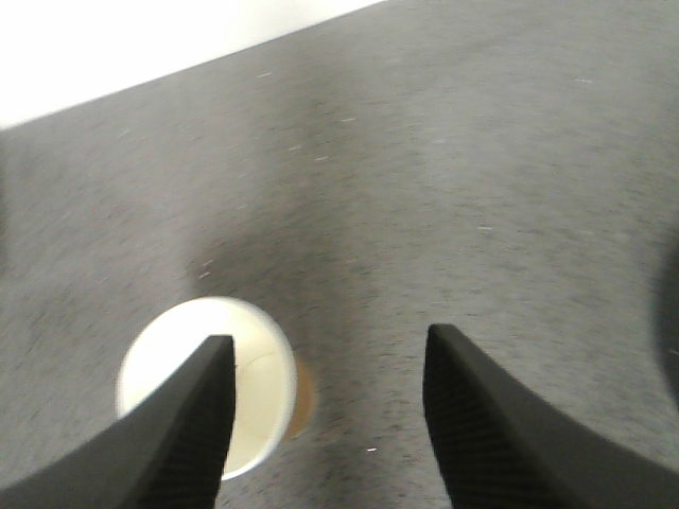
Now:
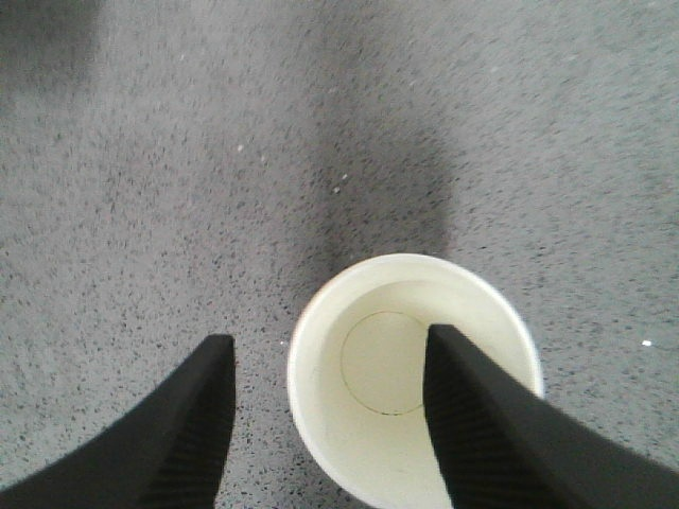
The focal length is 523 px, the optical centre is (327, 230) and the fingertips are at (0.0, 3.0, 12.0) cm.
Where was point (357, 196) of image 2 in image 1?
[220, 274]
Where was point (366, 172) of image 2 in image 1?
[223, 254]
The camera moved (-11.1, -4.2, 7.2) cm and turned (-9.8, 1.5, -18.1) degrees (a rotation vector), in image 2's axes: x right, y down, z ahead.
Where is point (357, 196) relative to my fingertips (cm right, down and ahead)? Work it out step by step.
Match in image 1: (220, 274)
Lens distortion: small
Without the rotation = (220, 274) rotated by (9.8, -1.5, 18.1) degrees = (211, 148)
Disparity in x = 211 - 357 = -146 px
Pixels from centre = 211 - 327 = -116 px
Depth = (focal length × move right - pixels from centre × move ahead) / disparity = (523 × (-11.1) - (-116) × 7.2) / (-146) = (-5805.3 - (-835.2)) / (-146) = -4970.1 / (-146) = 34.0 cm
Right of the camera = (x - centre x) × depth / focal length = (357 - 327) × 34.0 / 523 = 2.0 cm
Down from the camera = (y - centre y) × depth / focal length = (196 - 230) × 34.0 / 523 = -2.2 cm
From the fingertips = (right, down, depth) - fingertips = (2.0, -2.2, 34.0) - (0.0, 3.0, 12.0) = (2.0, -5.2, 22.0) cm
Between the fingers? no
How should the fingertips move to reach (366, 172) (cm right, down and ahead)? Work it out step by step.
Match in image 1: (223, 254)
Lens distortion: small
Without the rotation = (223, 254) rotated by (9.8, -1.5, 18.1) degrees = (219, 129)
Disparity in x = 219 - 366 = -147 px
Pixels from centre = 219 - 327 = -108 px
Depth = (focal length × move right - pixels from centre × move ahead) / disparity = (523 × (-11.1) - (-108) × 7.2) / (-147) = (-5805.3 - (-777.6)) / (-147) = -5027.7 / (-147) = 34.2 cm
Right of the camera = (x - centre x) × depth / focal length = (366 - 327) × 34.2 / 523 = 2.6 cm
Down from the camera = (y - centre y) × depth / focal length = (172 - 230) × 34.2 / 523 = -3.8 cm
From the fingertips = (right, down, depth) - fingertips = (2.6, -3.8, 34.2) - (0.0, 3.0, 12.0) = (2.6, -6.8, 22.2) cm
Between the fingers? no
